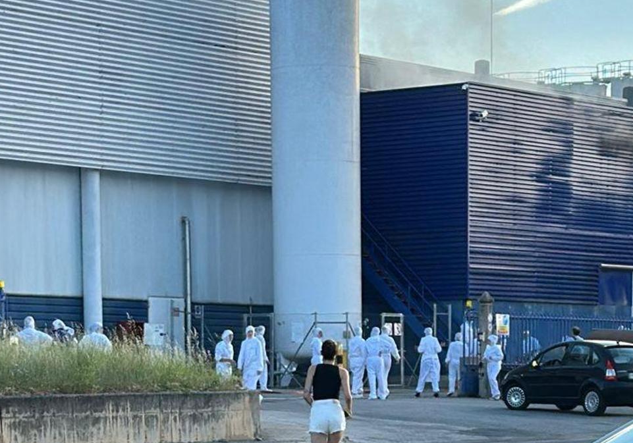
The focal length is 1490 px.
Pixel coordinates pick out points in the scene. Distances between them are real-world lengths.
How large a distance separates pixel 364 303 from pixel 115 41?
11612 millimetres

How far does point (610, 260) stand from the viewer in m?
49.0

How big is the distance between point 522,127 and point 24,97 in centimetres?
1557

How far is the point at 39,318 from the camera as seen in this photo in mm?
40050

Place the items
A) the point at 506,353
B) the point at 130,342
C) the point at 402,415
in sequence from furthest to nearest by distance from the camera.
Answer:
the point at 506,353, the point at 402,415, the point at 130,342

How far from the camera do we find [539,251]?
4659 cm

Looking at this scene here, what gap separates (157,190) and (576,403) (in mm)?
16670

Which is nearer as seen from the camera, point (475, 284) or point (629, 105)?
point (475, 284)

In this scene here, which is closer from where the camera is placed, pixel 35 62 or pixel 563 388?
pixel 563 388

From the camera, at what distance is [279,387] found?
4152cm

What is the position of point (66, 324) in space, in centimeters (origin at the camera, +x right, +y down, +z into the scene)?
(-674, 279, 4048)

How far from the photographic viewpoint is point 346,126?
135 ft

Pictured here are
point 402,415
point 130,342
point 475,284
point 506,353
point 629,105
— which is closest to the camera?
point 130,342

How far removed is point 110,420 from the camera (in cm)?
2211

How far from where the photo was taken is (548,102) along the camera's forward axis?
47.0 meters

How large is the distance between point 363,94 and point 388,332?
11024 millimetres

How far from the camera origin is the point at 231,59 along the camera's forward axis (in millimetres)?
44504

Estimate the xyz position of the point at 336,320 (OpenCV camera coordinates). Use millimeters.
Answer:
(567, 2740, 41388)

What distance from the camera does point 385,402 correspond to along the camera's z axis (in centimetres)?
3394

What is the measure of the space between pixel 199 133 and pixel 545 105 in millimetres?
11114

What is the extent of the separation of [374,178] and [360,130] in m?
1.57

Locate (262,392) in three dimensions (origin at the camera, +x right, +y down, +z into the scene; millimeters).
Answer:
(-1262, 4004, 34931)

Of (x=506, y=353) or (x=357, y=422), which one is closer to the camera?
(x=357, y=422)
